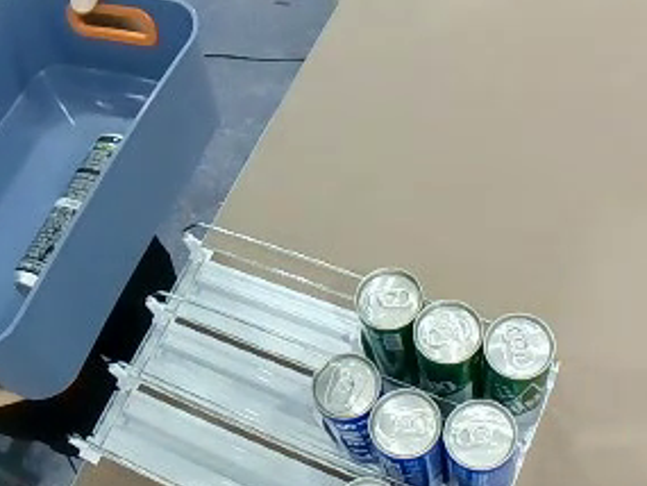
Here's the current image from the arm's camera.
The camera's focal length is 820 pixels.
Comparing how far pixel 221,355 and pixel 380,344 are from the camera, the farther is pixel 221,355.
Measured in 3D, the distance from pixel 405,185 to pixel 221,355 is 252 millimeters.
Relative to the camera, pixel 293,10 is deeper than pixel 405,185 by 1491 millimeters.
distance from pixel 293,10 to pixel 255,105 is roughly 361 millimeters
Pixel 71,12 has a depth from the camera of 599 millimeters.
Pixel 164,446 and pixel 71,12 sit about 392 millimeters from each other.
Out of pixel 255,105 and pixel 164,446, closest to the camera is pixel 164,446.
